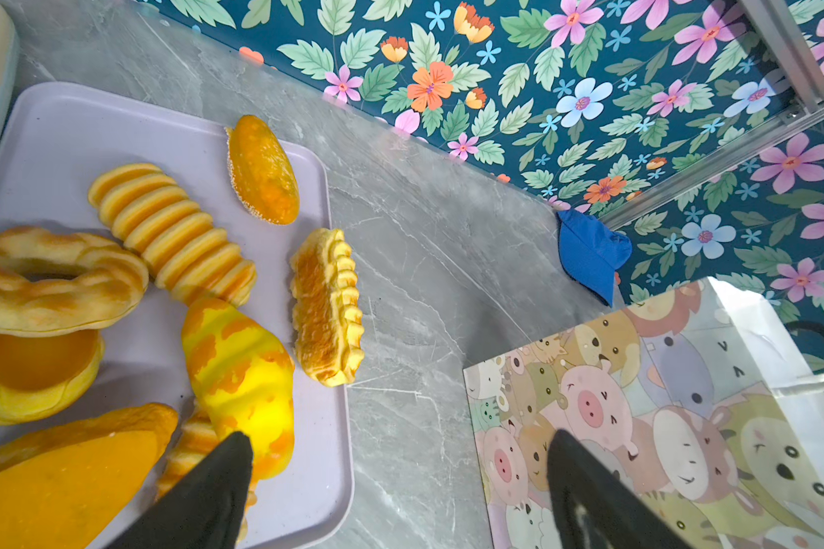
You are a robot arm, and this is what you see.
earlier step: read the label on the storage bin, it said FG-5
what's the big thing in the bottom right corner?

it's a paper gift bag.

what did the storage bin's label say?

the storage bin's label said FG-5.

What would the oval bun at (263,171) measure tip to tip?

0.109 m.

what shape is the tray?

rectangle with rounded corners

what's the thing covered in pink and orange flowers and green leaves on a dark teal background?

that's a floral wall covering.

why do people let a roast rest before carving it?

resting helps the meat hold on to its juices when it's cut.

